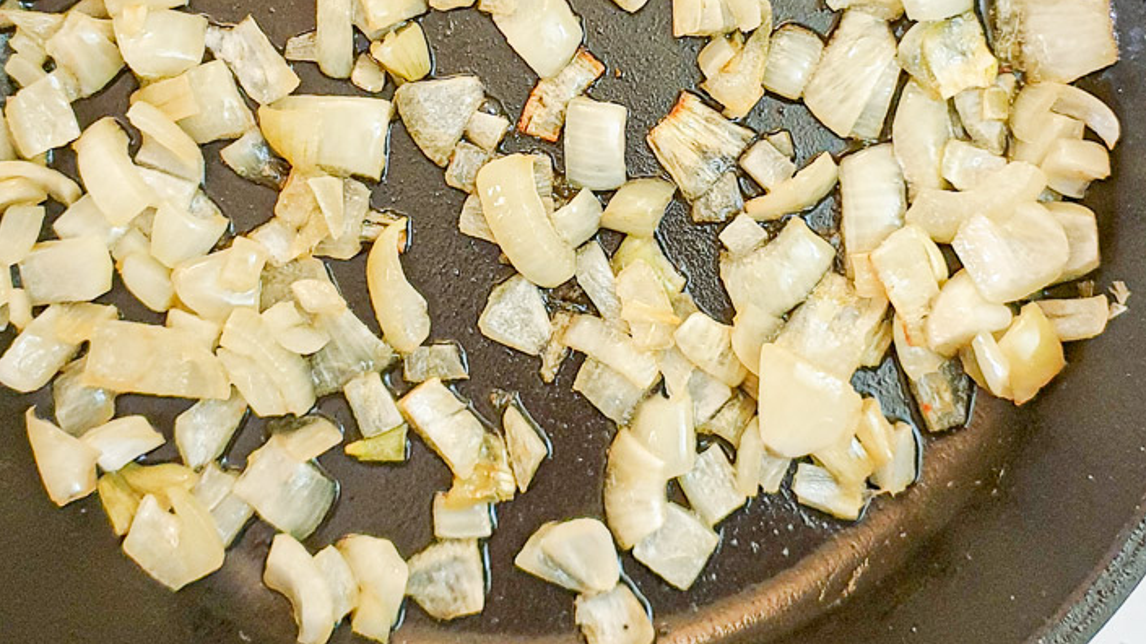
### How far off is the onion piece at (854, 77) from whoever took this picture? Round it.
Depth: 44 centimetres.

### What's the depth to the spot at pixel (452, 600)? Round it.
About 43 centimetres.

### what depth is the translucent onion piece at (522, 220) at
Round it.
The depth is 43 centimetres.

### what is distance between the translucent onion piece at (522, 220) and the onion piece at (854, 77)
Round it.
About 7 centimetres.

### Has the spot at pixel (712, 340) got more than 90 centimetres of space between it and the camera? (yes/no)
No

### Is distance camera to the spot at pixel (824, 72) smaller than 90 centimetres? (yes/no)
Yes

